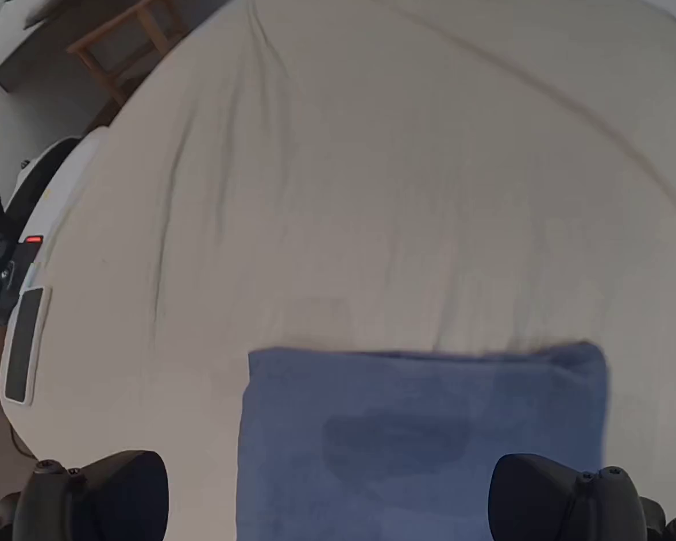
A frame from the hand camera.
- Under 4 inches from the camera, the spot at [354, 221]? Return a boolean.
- false
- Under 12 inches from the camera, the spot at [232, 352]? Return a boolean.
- true
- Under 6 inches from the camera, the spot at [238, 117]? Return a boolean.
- false
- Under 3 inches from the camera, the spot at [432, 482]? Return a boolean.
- false
